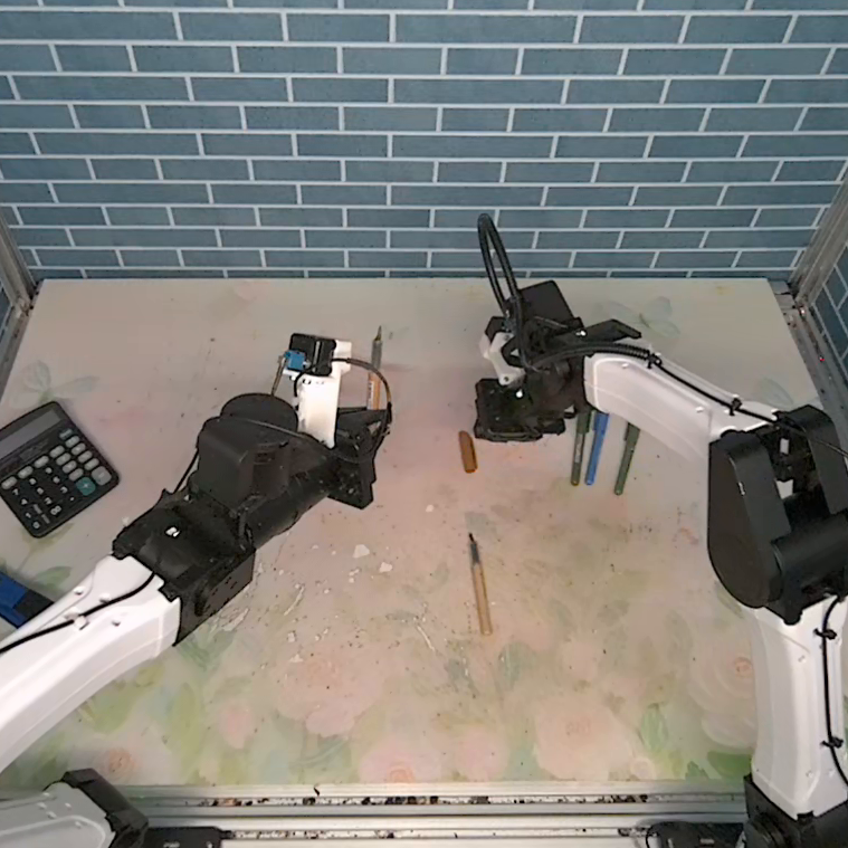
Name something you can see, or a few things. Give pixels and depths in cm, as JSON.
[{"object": "tan pen", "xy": [476, 563], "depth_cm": 94.9}, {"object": "black desk calculator", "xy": [41, 465], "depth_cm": 100.7}]
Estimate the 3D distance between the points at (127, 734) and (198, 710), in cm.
7.3
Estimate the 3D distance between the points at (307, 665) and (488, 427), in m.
0.32
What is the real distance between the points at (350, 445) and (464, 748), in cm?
37.0
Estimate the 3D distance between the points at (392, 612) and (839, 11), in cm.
85.7
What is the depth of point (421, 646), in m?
0.89
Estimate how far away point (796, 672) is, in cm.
60.4
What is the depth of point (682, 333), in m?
1.20
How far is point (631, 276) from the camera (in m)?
1.23
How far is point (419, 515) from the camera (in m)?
1.00
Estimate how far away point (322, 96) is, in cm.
102.4
